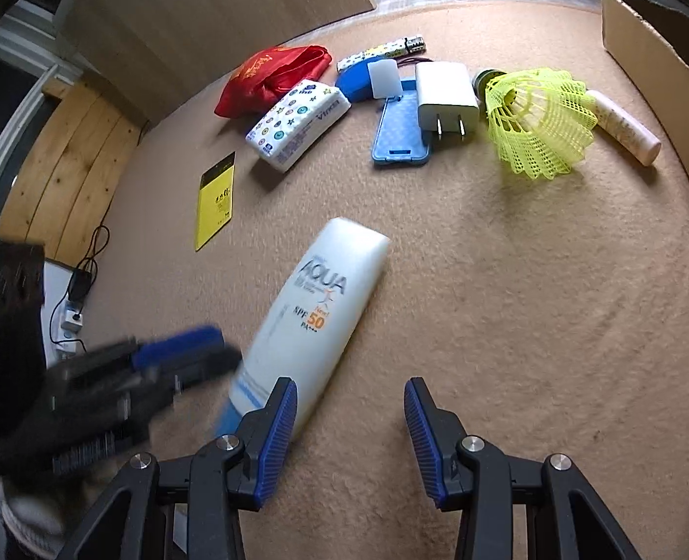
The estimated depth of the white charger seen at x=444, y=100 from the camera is 13.0 cm.
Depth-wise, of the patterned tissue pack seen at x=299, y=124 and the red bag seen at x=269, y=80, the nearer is the patterned tissue pack.
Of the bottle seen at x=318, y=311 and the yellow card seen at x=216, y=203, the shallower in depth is the bottle.
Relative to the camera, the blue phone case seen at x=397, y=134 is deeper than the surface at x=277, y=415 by 7.6 cm.
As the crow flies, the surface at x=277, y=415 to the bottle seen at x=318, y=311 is 5.0 cm.
